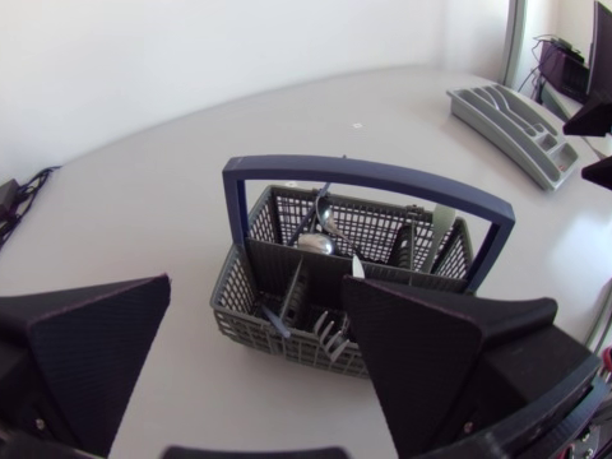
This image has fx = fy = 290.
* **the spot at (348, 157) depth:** 20.8 in
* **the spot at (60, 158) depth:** 22.1 in
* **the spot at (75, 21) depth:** 14.0 in
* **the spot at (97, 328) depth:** 2.3 in
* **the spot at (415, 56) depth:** 33.6 in
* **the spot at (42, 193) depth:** 19.8 in
